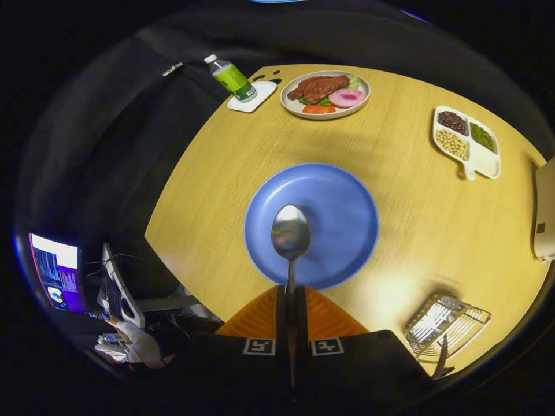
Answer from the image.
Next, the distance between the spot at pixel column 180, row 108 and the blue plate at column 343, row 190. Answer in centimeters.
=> 85
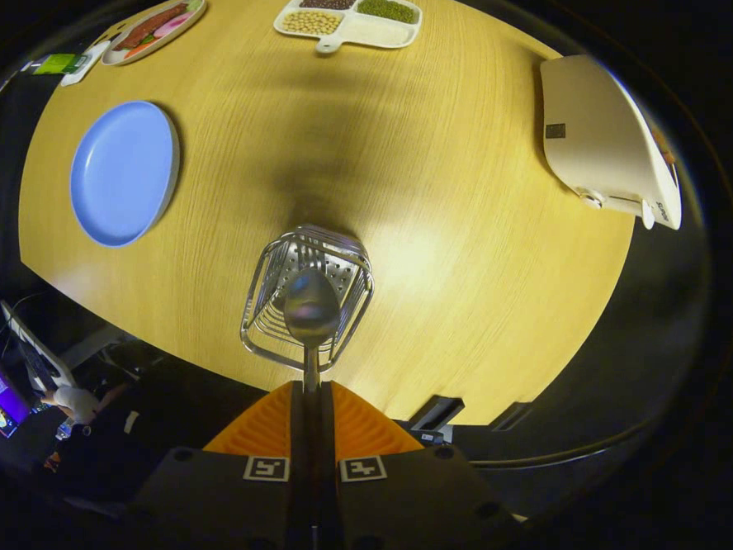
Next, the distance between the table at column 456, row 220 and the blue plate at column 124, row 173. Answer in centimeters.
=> 39
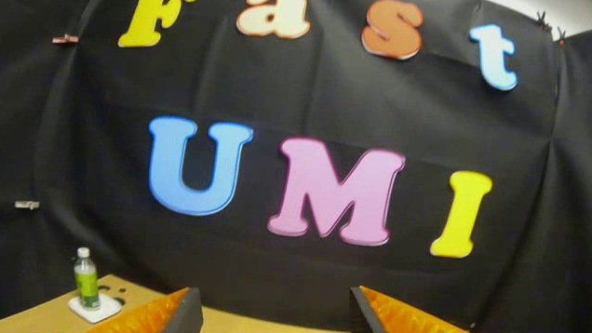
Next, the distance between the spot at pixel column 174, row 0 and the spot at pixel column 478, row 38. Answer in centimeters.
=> 107
